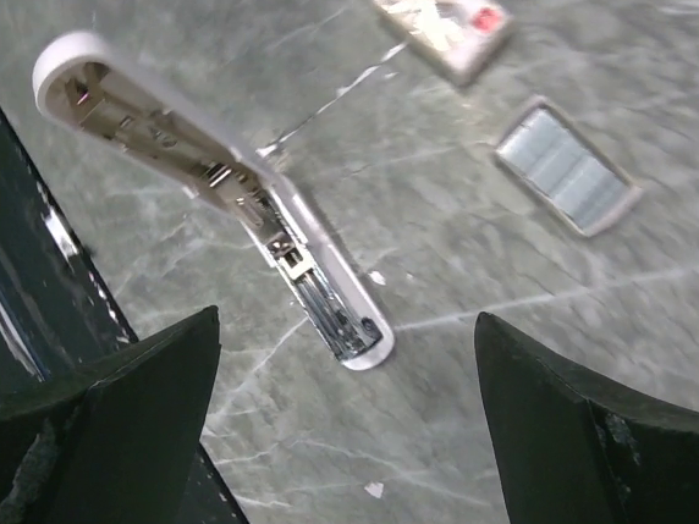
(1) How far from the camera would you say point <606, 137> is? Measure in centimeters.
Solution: 20.5 centimeters
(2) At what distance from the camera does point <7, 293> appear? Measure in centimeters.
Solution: 28.8 centimeters
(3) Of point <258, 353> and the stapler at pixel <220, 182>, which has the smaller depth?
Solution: the stapler at pixel <220, 182>
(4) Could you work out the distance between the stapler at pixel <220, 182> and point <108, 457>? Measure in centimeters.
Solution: 13.5 centimeters
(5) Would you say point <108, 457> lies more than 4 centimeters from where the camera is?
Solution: yes
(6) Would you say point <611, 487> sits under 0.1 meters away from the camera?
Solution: yes
